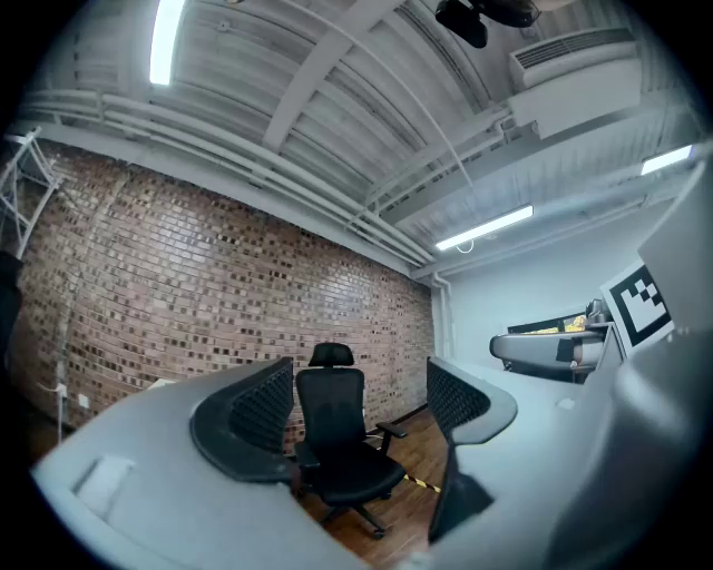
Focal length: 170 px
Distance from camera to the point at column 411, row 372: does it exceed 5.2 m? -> no
